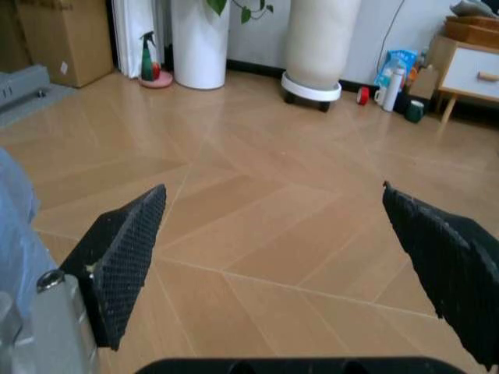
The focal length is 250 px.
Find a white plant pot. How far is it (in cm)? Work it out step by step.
Location: (199, 31)
Opposite edges: (173, 44), (227, 44)
Size in the image = 227 − 173 = 54 px
Real size ≈ 34.4 cm
Depth = focal length × real size / size in the image = 250 × 34.4 / 54 = 159.3 cm
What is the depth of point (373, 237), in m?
0.86
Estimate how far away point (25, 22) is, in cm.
131.6
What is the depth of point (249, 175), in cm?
103.4
